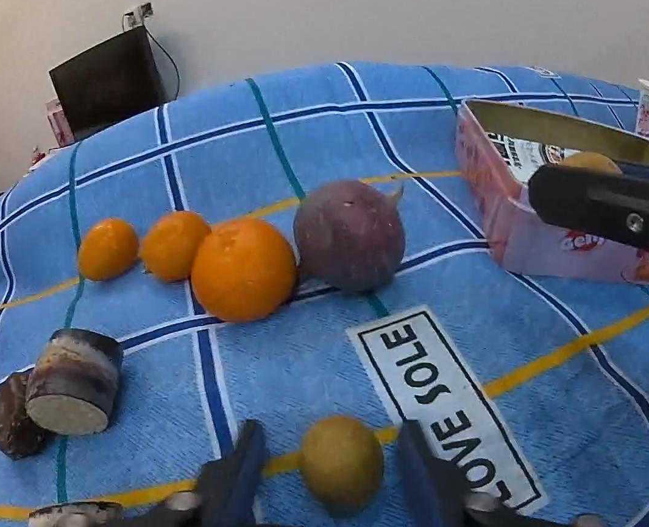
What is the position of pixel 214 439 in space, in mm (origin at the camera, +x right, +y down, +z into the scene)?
(-40, 62, 121)

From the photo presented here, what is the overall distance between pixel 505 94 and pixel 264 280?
0.295m

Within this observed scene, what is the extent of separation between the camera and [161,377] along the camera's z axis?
5.66 inches

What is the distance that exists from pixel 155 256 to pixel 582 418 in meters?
0.207

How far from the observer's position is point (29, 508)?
95mm

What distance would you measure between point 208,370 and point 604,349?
6.84 inches

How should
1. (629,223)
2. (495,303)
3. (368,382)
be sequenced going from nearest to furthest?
(629,223) → (368,382) → (495,303)

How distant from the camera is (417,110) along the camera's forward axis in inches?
11.29

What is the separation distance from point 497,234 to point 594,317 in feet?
0.215

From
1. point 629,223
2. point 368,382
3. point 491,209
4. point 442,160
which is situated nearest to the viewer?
point 629,223

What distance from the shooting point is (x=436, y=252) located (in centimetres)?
18.7

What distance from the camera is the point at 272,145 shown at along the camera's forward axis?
0.852ft

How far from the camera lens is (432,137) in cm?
28.3

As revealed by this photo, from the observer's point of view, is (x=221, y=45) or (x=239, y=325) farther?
(x=221, y=45)

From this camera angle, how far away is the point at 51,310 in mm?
187

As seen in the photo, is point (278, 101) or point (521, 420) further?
point (278, 101)

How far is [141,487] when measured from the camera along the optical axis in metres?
0.106

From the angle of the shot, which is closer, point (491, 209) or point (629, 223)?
point (629, 223)

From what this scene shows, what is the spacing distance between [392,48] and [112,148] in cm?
116.8

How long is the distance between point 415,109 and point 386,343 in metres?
0.219

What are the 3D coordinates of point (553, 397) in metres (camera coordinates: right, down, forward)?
(0.087, 0.047, 0.116)

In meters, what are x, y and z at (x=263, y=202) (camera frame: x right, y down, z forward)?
(-0.039, -0.040, 0.238)

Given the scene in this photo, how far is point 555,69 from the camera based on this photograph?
0.934 metres
